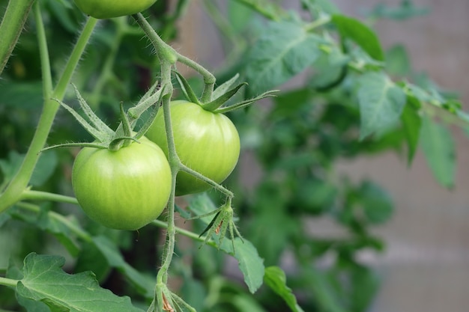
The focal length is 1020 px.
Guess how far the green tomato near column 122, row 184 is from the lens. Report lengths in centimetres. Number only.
57.3
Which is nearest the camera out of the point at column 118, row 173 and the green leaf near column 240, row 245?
point at column 118, row 173
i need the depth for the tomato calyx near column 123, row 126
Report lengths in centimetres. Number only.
57.0
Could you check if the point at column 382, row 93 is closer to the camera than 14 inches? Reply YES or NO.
NO
